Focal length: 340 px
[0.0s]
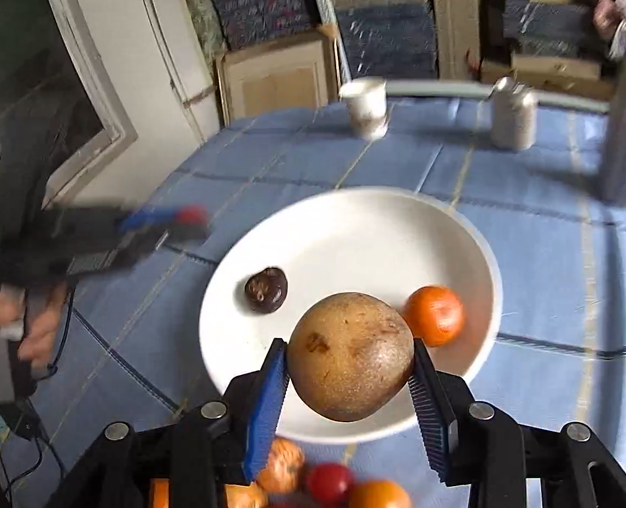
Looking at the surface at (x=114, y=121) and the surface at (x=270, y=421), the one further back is the surface at (x=114, y=121).
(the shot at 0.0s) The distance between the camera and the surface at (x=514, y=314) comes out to 24.2 cm.
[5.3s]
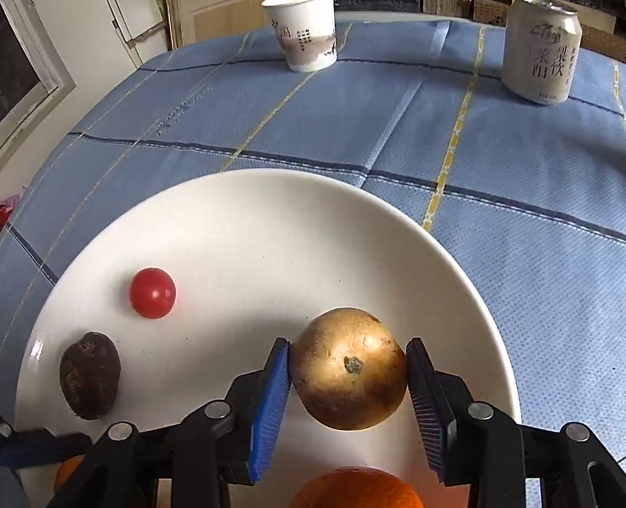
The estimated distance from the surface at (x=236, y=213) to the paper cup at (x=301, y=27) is 21.5 cm.
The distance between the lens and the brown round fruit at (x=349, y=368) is 10.6 cm.
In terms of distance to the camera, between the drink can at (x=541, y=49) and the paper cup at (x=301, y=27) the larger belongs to the paper cup.
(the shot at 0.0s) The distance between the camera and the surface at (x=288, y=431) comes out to 20.0 cm.
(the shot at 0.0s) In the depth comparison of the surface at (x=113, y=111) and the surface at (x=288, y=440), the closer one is the surface at (x=288, y=440).
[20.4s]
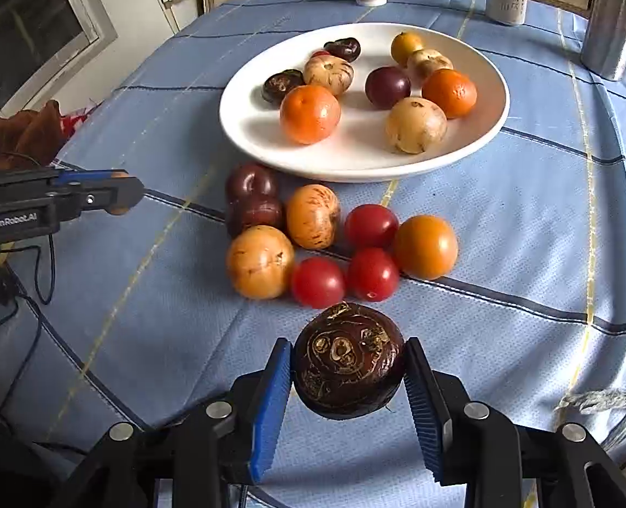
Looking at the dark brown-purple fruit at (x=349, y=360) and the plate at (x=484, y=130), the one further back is the plate.
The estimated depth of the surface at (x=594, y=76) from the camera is 27.6 cm.
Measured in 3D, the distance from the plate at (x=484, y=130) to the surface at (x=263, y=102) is 20.8 cm.
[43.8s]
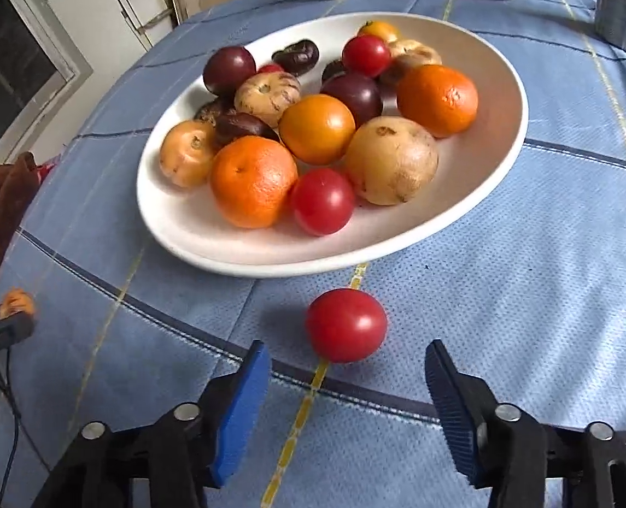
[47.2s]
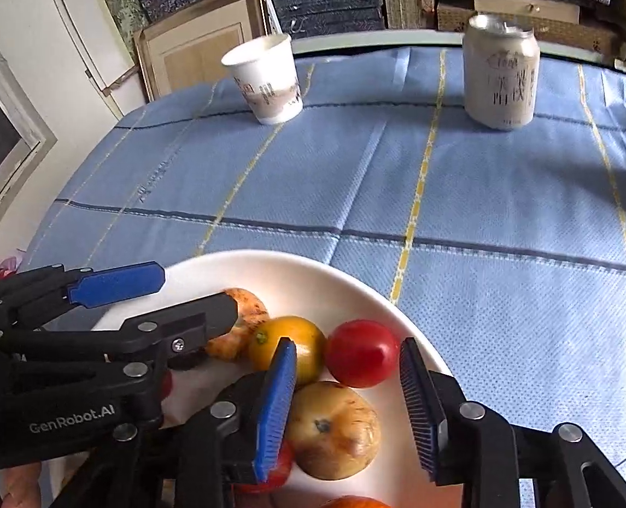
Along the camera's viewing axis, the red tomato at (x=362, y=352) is 13.6 cm out.
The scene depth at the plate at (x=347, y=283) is 16.1 cm.
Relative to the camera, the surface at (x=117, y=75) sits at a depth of 114.7 cm.
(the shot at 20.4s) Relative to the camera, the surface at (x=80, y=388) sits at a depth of 20.6 cm.
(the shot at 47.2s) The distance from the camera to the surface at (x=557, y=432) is 5.7 cm.
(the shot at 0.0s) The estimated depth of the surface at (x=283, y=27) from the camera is 130.7 cm.
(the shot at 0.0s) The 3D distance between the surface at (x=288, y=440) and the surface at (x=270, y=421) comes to 14.3 cm.
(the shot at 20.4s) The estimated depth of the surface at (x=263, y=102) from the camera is 30.8 cm.
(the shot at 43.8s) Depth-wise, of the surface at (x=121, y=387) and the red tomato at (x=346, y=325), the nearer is the red tomato at (x=346, y=325).
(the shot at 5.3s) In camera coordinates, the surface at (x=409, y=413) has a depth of 12.0 cm.
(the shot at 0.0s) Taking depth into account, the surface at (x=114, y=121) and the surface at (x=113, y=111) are 5.4 cm apart.
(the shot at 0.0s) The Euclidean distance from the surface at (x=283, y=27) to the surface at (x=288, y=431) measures 161.4 cm.
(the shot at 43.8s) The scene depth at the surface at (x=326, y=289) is 16.5 cm.
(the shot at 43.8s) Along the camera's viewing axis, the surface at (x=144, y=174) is 20.5 cm out.
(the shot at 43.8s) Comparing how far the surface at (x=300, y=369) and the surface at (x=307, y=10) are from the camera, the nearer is the surface at (x=300, y=369).
